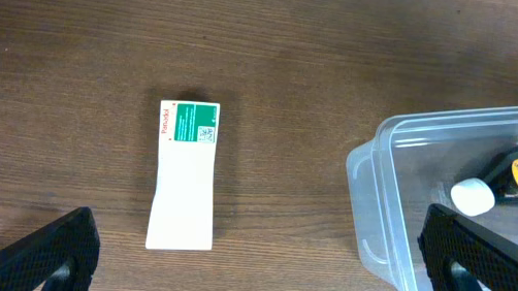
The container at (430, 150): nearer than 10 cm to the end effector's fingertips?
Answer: no
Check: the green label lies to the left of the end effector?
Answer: yes
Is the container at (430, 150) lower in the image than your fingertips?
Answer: no
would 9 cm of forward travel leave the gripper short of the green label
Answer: yes
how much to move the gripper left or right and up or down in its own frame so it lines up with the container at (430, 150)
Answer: 17.0 cm to the right; 11.6 cm down
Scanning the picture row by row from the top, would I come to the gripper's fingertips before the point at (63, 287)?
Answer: yes
